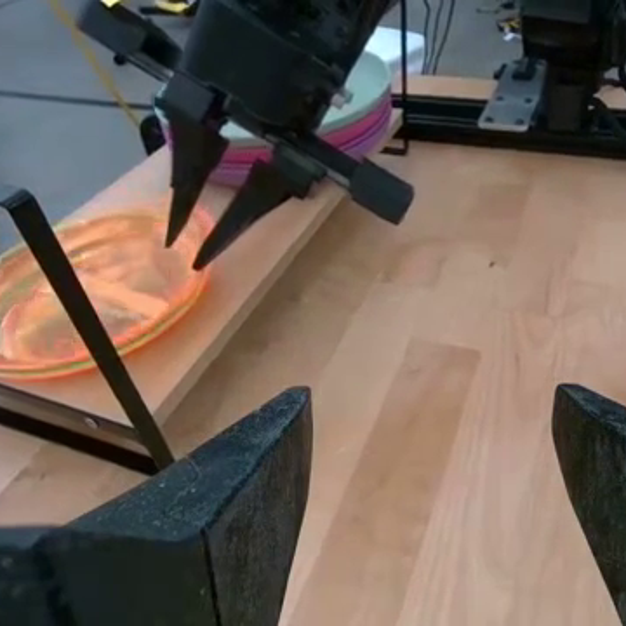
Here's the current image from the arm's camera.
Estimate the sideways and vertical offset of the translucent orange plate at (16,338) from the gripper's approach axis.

left 23.0 centimeters and down 7.0 centimeters

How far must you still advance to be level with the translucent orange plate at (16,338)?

21.4 centimeters

